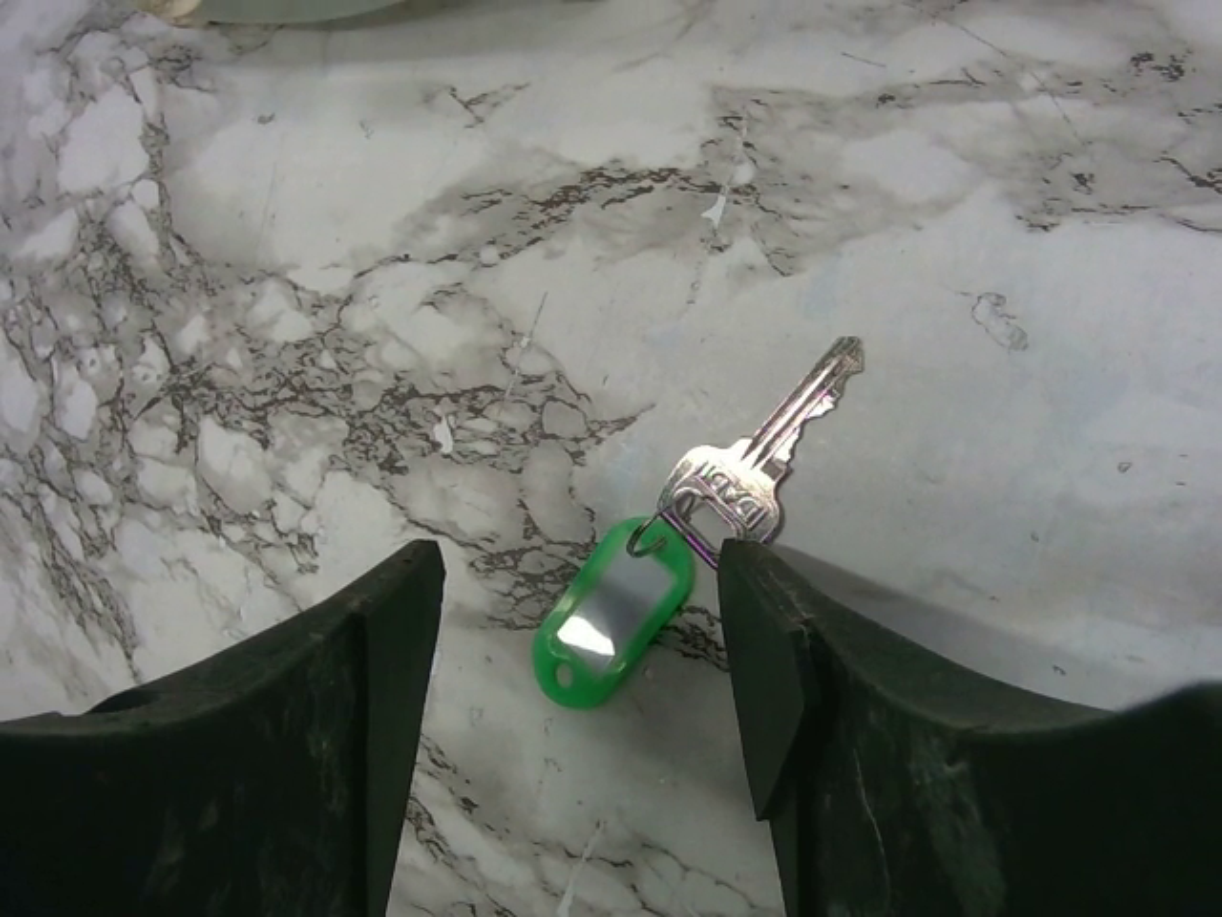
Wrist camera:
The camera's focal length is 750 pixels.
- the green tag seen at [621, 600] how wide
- About 2 cm.
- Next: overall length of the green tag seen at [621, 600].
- About 5 cm.
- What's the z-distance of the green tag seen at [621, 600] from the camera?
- About 16 cm.
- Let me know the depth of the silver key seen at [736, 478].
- About 16 cm.
